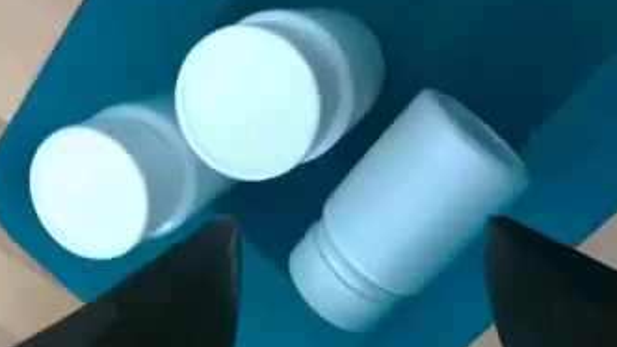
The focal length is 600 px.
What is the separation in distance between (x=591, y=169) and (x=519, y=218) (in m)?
0.028

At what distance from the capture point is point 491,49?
192 mm

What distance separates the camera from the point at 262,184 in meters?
0.227

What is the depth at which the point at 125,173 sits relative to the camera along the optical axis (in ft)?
0.514

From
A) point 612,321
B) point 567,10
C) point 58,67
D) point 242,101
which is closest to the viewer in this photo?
point 612,321

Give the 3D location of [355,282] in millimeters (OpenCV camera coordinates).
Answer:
(14, 33, 185)

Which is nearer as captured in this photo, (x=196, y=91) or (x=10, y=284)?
(x=196, y=91)

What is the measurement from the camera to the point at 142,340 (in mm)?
63

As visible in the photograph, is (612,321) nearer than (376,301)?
Yes

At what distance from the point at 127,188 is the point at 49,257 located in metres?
0.124

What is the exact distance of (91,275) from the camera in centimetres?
25.5

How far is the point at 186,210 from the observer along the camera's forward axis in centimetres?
17.5

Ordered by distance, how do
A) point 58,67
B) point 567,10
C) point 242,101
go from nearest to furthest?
point 242,101 → point 567,10 → point 58,67

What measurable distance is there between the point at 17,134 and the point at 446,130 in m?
0.178

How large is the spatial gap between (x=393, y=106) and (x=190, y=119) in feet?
0.275

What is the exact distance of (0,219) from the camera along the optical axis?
0.855 feet

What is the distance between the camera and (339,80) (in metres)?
0.150

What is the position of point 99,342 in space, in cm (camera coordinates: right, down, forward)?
(-2.2, 1.7, 6.3)

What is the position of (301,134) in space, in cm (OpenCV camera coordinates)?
(-0.2, -0.9, 13.8)

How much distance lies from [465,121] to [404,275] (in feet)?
0.163

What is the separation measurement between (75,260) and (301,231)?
10.1 centimetres

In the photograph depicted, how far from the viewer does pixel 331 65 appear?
14.6 cm

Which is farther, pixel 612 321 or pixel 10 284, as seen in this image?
pixel 10 284
